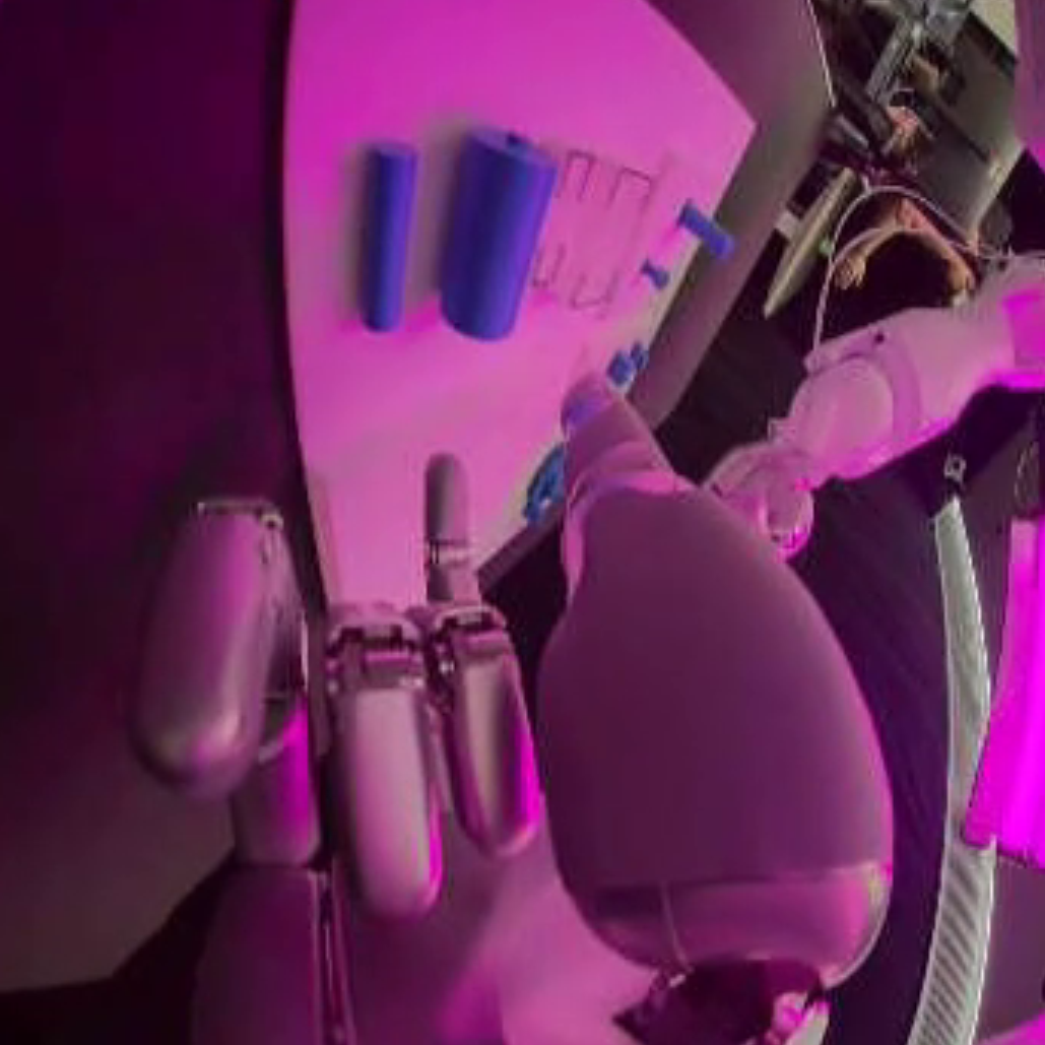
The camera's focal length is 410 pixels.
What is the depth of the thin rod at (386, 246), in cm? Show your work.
Real size ≈ 4.7 cm
Opposite edges: (382, 331), (392, 145)
Apparent size = √((392 - 382)² + (331 - 145)²) = 186 px
Distance from the camera = focal length · real size / apparent size = 410 · 4.7 / 186 = 10.4 cm
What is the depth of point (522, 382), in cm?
25.5
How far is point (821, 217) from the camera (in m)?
1.185
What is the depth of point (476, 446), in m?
0.258
